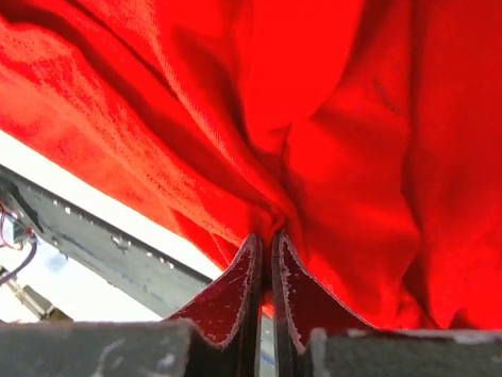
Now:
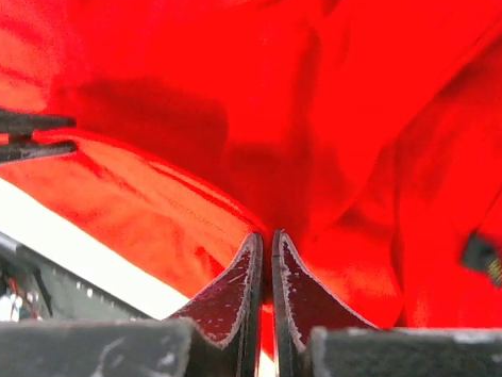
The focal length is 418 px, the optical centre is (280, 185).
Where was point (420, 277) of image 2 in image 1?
[448, 210]
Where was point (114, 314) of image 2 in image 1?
[95, 232]
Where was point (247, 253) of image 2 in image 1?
on the gripper
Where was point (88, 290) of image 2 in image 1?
[66, 207]
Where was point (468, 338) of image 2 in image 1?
on the gripper
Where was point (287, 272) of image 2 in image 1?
on the gripper
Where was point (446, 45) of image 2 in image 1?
out of view
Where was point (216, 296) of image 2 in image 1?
on the gripper
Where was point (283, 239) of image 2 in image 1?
on the gripper
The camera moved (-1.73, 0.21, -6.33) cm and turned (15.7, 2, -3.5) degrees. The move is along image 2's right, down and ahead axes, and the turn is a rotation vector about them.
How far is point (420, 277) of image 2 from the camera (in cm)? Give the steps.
Match in image 1: (448, 210)
Lens distortion: small
With the camera's turn undone = (448, 210) rotated by (-15.7, -2, 3.5) degrees = (435, 339)
Disparity in y = 339 - 277 = 62 px
Pixels from centre = 339 - 185 = 154 px
Depth = (focal length * move down - pixels from centre * move ahead) / disparity = (418 * 0.21 - 154 * (-6.33)) / 62 = (87.78 - (-974.82)) / 62 = 1062.6 / 62 = 17.1 cm
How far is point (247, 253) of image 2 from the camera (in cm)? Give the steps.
Match in image 1: it moves with the camera, so can't triangulate
Estimated depth ~ 11.8 cm
